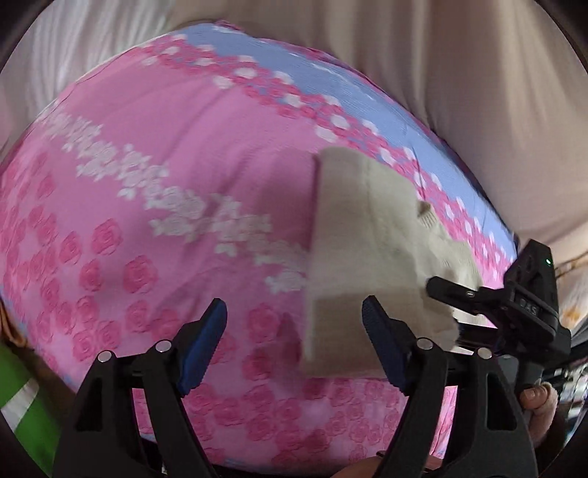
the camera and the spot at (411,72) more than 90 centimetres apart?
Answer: No.
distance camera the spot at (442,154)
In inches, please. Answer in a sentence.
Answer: The spot at (442,154) is at a depth of 18.7 inches.
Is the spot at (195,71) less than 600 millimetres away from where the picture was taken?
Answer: Yes.
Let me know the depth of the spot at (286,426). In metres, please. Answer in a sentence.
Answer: The distance from the camera to the spot at (286,426) is 0.167 metres.
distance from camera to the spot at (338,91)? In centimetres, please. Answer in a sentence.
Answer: Seen from the camera, the spot at (338,91) lies at a depth of 38.3 centimetres.
